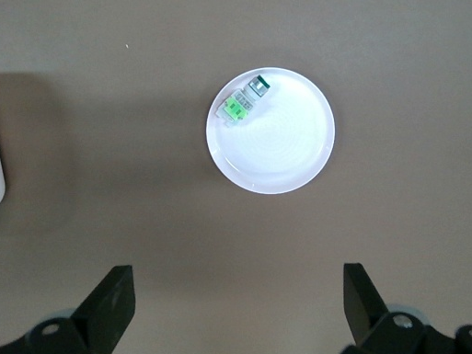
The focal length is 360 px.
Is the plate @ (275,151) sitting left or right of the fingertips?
That's right.
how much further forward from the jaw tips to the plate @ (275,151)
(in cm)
The plate @ (275,151): 37.0 cm.
